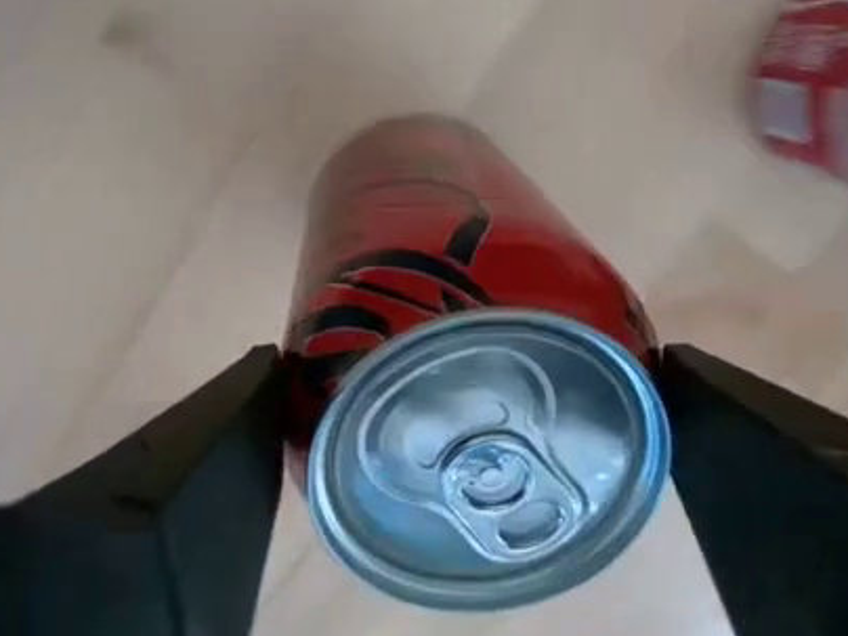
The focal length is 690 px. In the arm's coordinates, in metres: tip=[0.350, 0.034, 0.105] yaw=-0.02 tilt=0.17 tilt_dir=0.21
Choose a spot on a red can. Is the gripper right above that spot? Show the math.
Red can: pixel (460, 351)
Going straight down, the gripper lands at: (472, 390)
Error right in the picture: about -0.006 m
Error up in the picture: about 0.014 m
Picture right, in the arm's axes = (cos(yaw), sin(yaw)) = (cos(-0.02), sin(-0.02)) = (1.000, -0.020)
Picture up, in the arm's axes = (-sin(yaw), cos(yaw)) = (0.020, 1.000)
Move = error right * picture right + error up * picture up = -0.006 * (1.000, -0.020) + 0.014 * (0.020, 1.000) = (-0.006, 0.014) m
Goal = tip + move = (0.350, 0.034) + (-0.006, 0.014) = (0.344, 0.048) m
Distance to move = sqrt((-0.006)^2 + 0.014^2) = 0.015 m
Lined up (within 0.02 m)? 0.015 < 0.02, so yes
